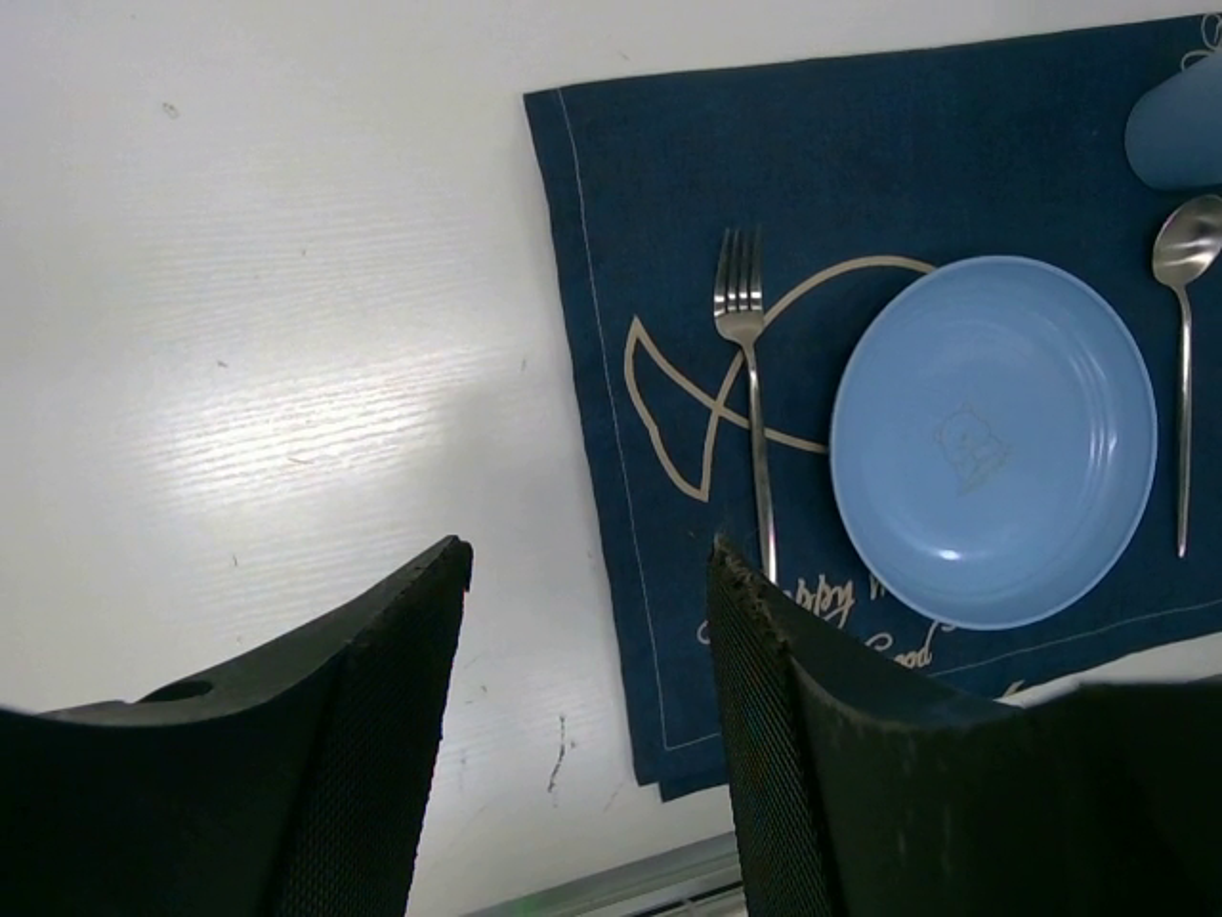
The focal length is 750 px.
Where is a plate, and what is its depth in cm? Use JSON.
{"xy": [995, 421], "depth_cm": 42.1}
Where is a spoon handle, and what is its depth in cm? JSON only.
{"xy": [1180, 295], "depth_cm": 43.9}
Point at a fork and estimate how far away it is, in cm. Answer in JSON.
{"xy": [736, 287], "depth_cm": 38.5}
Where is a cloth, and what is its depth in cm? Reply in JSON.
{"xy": [881, 167], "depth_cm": 39.9}
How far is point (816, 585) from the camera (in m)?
0.408
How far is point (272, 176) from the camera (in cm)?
34.4
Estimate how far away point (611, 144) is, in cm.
36.9
